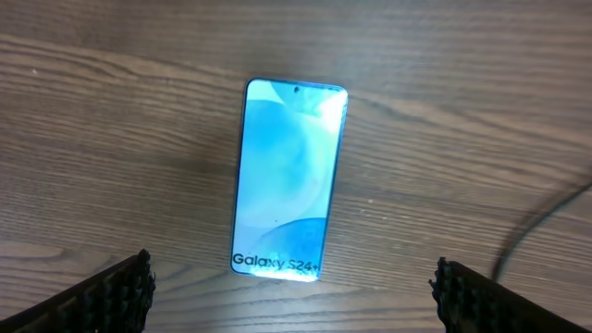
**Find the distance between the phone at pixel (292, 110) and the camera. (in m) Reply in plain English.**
In camera coordinates, the phone at pixel (292, 110) has a depth of 0.222 metres.

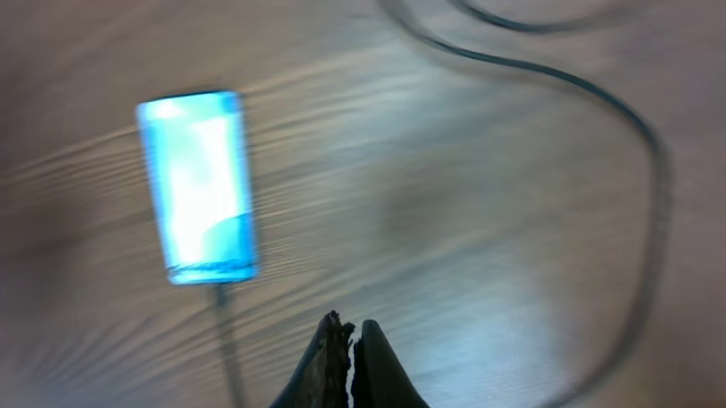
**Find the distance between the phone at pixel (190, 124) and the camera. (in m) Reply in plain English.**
In camera coordinates, the phone at pixel (190, 124) has a depth of 0.298 metres.

